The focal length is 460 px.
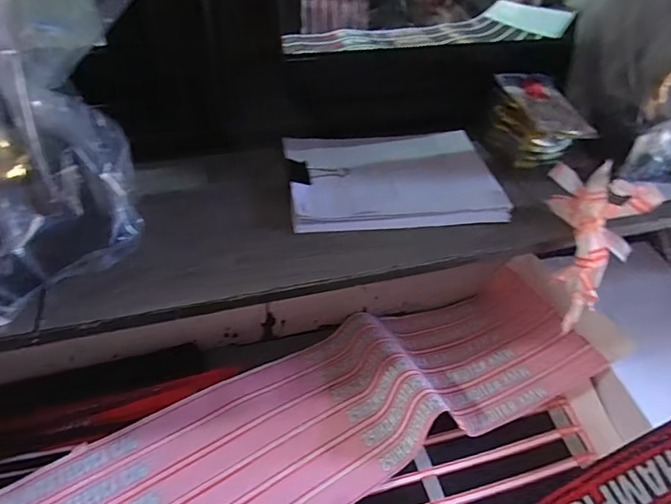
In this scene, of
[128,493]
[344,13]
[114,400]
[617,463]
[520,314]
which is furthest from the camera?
[344,13]

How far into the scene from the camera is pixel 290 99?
1.686ft

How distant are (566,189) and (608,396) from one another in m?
0.305

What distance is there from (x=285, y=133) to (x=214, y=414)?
1.155ft

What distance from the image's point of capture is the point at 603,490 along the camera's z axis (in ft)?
0.699

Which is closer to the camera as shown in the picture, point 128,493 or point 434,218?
point 434,218

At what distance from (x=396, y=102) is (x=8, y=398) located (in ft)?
2.008

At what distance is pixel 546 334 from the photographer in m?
0.632

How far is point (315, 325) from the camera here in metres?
0.672

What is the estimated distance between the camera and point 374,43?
754 millimetres

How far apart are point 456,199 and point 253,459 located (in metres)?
0.375

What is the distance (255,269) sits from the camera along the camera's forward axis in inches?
17.37

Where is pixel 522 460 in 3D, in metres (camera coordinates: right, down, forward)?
(0.232, 0.258, 0.575)

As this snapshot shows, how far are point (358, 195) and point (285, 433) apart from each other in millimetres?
306

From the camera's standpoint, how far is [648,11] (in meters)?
0.477

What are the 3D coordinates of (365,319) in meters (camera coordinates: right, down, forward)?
(0.045, 0.101, 0.691)

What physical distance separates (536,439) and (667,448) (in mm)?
415

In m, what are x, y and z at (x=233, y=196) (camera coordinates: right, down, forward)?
(-0.105, -0.057, 0.474)

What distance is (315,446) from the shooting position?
0.552m

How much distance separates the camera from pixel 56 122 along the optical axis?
1.180 ft

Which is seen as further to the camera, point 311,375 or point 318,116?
point 311,375

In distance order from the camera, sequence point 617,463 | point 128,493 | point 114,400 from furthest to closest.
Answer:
1. point 114,400
2. point 128,493
3. point 617,463

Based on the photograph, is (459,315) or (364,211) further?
(459,315)
